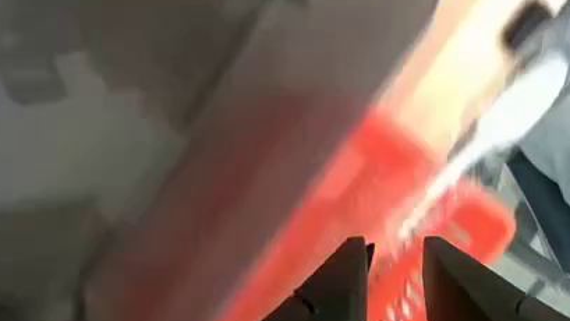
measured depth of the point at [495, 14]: 8 inches
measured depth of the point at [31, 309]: 8 inches
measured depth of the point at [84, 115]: 7 inches
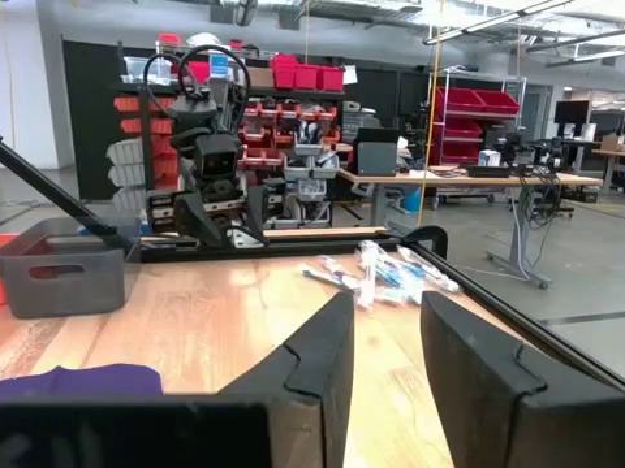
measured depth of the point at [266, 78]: 87 inches
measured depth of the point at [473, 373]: 3 inches
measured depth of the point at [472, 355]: 3 inches
